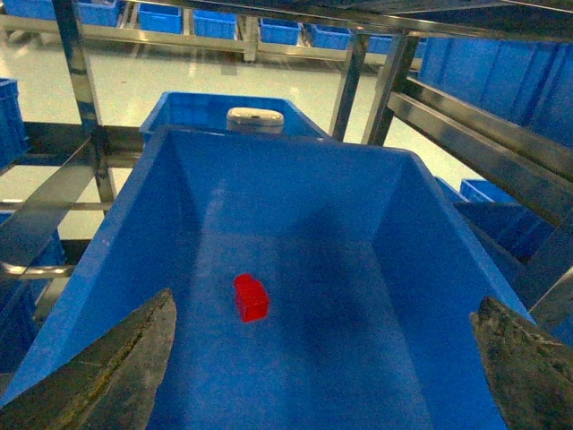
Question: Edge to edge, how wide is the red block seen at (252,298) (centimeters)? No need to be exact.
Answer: 4 centimeters

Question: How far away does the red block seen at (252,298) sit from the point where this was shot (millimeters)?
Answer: 446 millimeters

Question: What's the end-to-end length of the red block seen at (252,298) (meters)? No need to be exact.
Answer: 0.06 meters

